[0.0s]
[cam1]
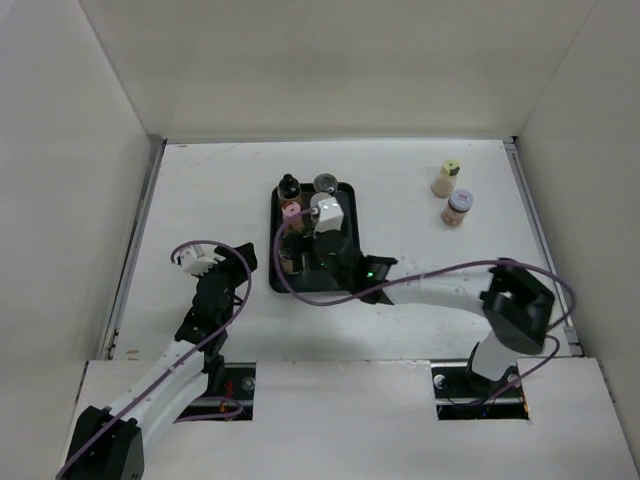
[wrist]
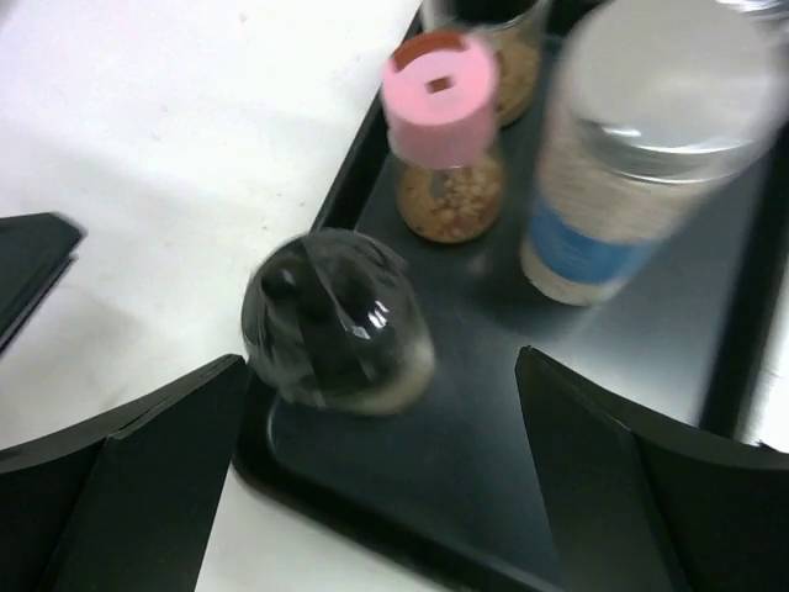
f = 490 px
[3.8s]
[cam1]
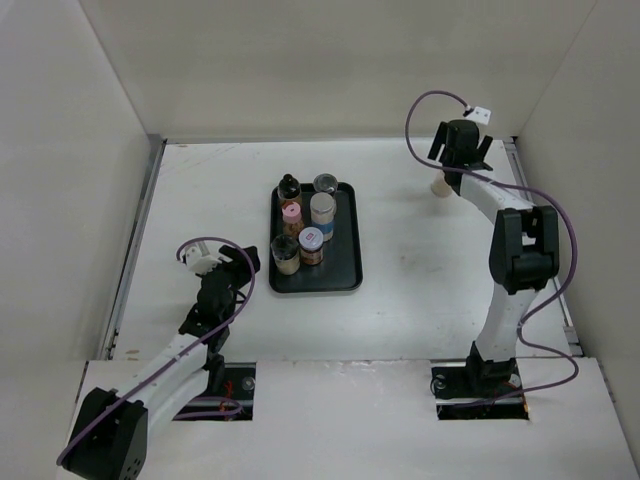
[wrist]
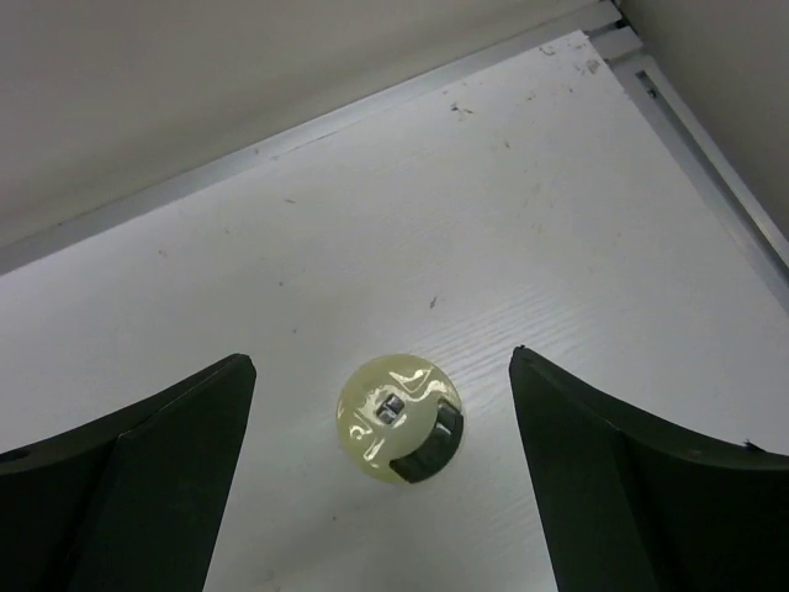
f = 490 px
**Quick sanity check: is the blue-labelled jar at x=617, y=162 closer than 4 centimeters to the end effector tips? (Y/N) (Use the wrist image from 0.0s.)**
N

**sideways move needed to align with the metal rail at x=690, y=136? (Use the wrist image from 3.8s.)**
right by 20.6 centimeters

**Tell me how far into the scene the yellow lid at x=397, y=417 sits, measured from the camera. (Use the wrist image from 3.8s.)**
17.7 centimeters

